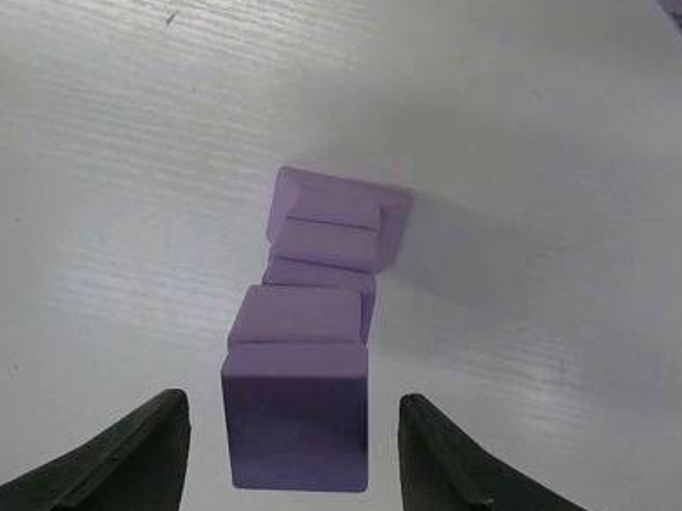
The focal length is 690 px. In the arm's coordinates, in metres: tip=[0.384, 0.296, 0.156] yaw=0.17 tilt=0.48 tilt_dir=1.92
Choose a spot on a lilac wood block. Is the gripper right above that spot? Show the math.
Lilac wood block: at (276, 314)
Where the gripper would land: (290, 407)
Offset right in the image: about -0.006 m
Offset up in the image: about 0.014 m
Image right, in the arm's axes = (cos(yaw), sin(yaw)) = (cos(0.17), sin(0.17)) = (0.986, 0.169)
Image up, in the arm's axes = (-sin(yaw), cos(yaw)) = (-0.169, 0.986)
Move = offset right * image right + offset up * image up = -0.006 * (0.986, 0.169) + 0.014 * (-0.169, 0.986) = (-0.008, 0.013) m
Goal = tip + move = (0.384, 0.296) + (-0.008, 0.013) = (0.376, 0.309) m
Distance to move = sqrt((-0.008)^2 + 0.013^2) = 0.015 m
Lined up (within 0.02 m)? 0.015 < 0.02, so yes
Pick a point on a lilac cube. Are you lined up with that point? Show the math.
Lilac cube: at (327, 245)
Where the gripper would land: (290, 407)
Offset right in the image: about 0.002 m
Offset up in the image: about 0.020 m
Image right, in the arm's axes = (cos(yaw), sin(yaw)) = (cos(0.17), sin(0.17)) = (0.986, 0.169)
Image up, in the arm's axes = (-sin(yaw), cos(yaw)) = (-0.169, 0.986)
Move = offset right * image right + offset up * image up = 0.002 * (0.986, 0.169) + 0.020 * (-0.169, 0.986) = (-0.001, 0.020) m
Goal = tip + move = (0.384, 0.296) + (-0.001, 0.020) = (0.383, 0.316) m
Distance to move = sqrt((-0.001)^2 + 0.020^2) = 0.02002 m
Lined up (within 0.02 m)? 0.02002 >= 0.02, so no
